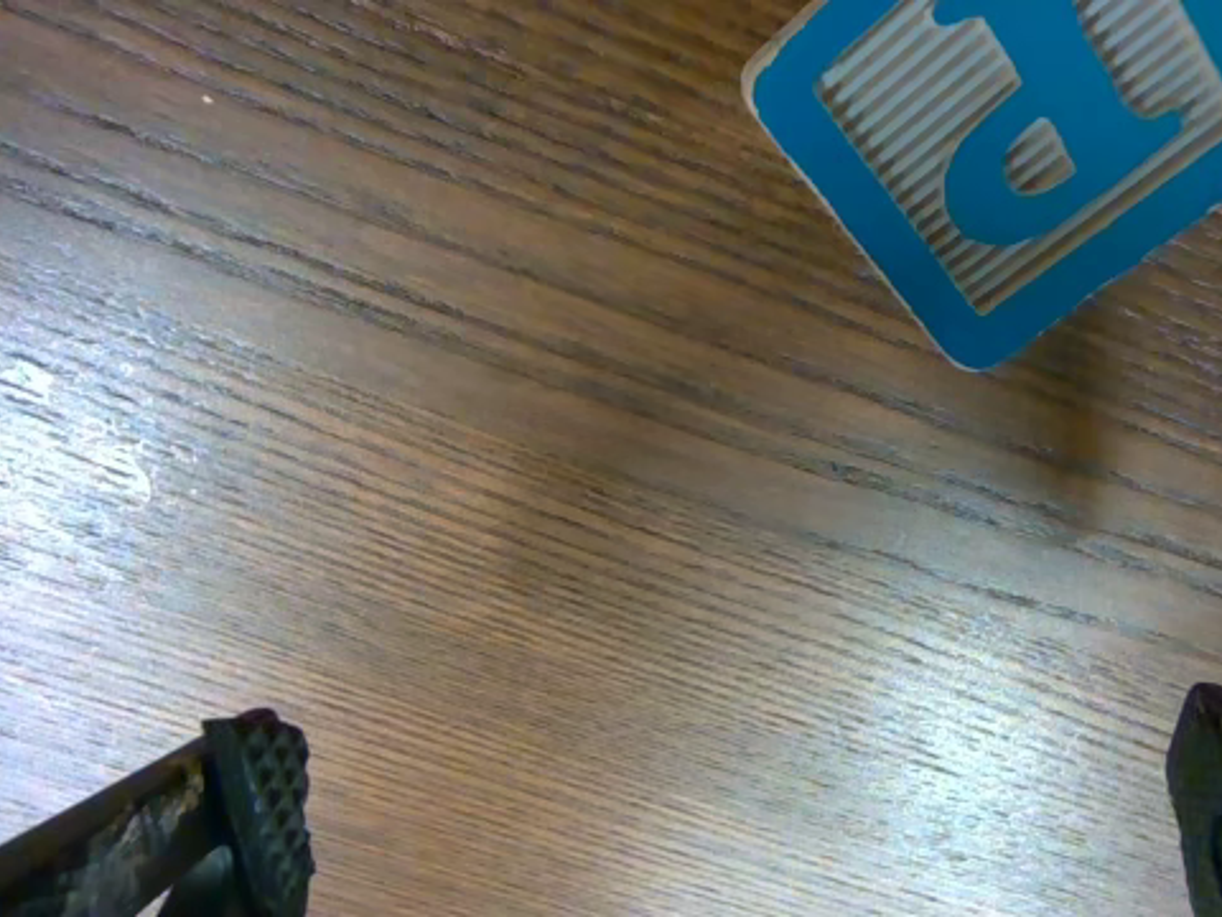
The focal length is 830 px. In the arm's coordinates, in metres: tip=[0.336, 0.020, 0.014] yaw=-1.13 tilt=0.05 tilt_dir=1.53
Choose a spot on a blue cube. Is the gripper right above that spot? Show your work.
Blue cube: pixel (1032, 154)
Going straight down, the gripper lands at: (714, 627)
Offset right in the image ≈ 0.024 m
Offset up in the image ≈ 0.066 m
Image right, in the arm's axes = (cos(yaw), sin(yaw)) = (cos(-1.13), sin(-1.13)) = (0.427, -0.904)
Image up, in the arm's axes = (-sin(yaw), cos(yaw)) = (0.904, 0.427)
Move = offset right × image right + offset up × image up = 0.024 × (0.427, -0.904) + 0.066 × (0.904, 0.427) = (0.070, 0.006) m
Target = tip + move = (0.336, 0.020) + (0.070, 0.006) = (0.406, 0.026) m
Distance to move = √(0.070² + 0.006²) = 0.070 m
Lined up (within 0.02 m)? 0.070 ≥ 0.02, so no
